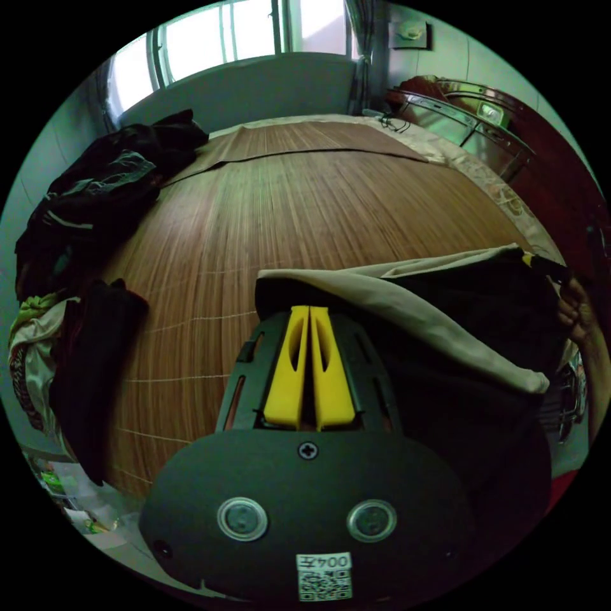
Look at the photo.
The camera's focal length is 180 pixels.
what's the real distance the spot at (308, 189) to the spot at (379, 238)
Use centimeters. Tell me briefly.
That's roughly 22.2cm.
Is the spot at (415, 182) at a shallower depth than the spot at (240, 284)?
no
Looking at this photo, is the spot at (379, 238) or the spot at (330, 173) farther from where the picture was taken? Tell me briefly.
The more distant is the spot at (330, 173).
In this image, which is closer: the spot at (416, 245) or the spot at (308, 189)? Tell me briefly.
The spot at (416, 245) is nearer the lens.
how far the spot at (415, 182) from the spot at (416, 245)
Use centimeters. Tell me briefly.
That's roughly 35.0cm.
